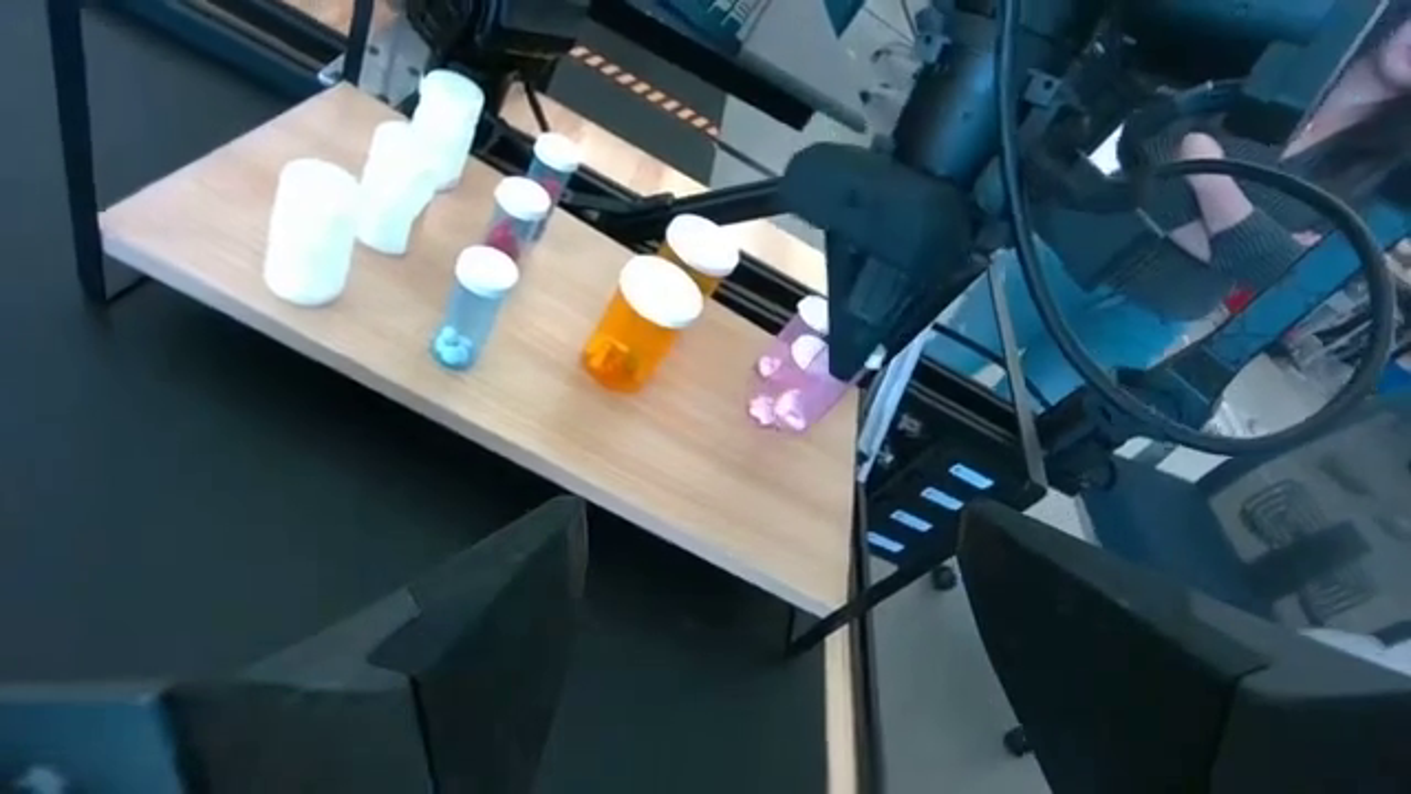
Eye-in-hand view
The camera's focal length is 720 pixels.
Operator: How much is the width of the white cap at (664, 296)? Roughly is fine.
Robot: About 5 cm
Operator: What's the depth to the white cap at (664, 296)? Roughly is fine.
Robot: About 37 cm
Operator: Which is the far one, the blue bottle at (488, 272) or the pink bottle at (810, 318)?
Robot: The pink bottle
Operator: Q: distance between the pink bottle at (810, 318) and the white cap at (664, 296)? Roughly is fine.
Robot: About 11 cm
